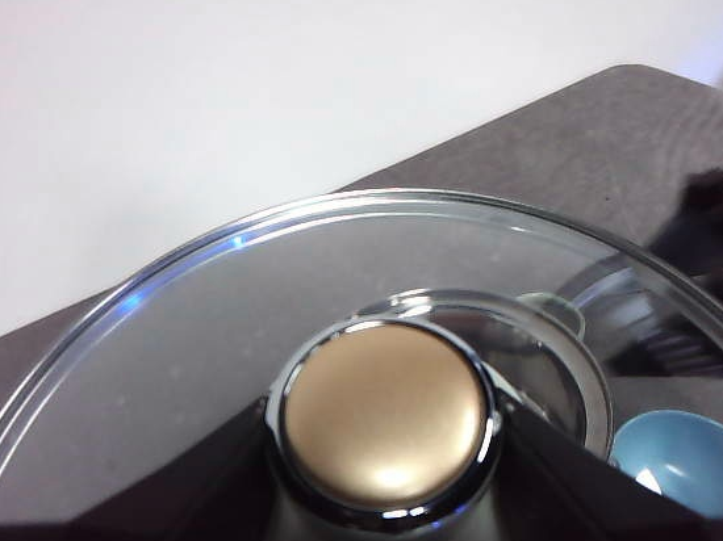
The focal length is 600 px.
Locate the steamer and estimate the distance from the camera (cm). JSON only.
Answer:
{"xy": [559, 353], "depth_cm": 20.4}

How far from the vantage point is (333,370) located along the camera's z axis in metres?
0.106

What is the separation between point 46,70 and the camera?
0.653m

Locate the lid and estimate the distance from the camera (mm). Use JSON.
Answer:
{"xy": [179, 367], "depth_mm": 186}

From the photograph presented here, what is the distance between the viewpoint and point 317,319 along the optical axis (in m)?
0.197

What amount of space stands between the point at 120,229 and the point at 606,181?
0.667m

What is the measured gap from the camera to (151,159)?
76.4 cm

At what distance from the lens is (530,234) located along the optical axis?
202mm

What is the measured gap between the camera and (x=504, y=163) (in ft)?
3.018

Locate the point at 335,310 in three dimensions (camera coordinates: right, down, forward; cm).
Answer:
(-0.9, 1.3, 19.8)

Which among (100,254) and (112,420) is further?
(100,254)

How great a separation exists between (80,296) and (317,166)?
14.60 inches

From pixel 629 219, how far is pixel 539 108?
1.125ft

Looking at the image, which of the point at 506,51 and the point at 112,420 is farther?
the point at 506,51

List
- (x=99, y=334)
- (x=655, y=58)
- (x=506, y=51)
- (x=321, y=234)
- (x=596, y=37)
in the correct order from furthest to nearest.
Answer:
(x=655, y=58), (x=596, y=37), (x=506, y=51), (x=321, y=234), (x=99, y=334)

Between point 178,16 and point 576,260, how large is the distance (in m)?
0.633

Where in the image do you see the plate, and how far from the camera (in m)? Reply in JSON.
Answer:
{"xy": [697, 458], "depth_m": 0.443}

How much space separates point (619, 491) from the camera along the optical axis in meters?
0.084

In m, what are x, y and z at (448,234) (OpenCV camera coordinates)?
(0.030, -0.013, 0.205)

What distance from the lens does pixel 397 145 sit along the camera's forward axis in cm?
95.6
